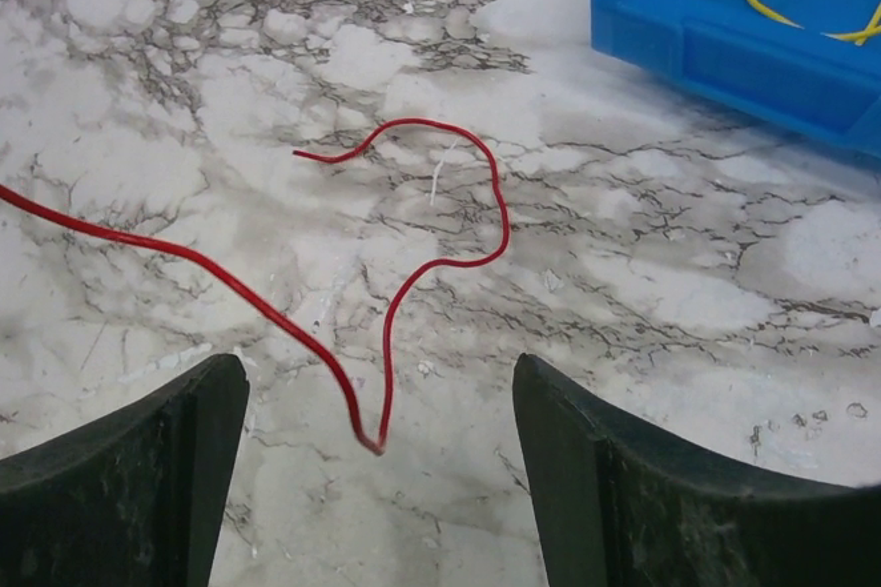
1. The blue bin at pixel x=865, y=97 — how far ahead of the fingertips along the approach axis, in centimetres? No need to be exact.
10 centimetres
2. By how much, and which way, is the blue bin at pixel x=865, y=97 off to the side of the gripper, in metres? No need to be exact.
0.17 metres to the right
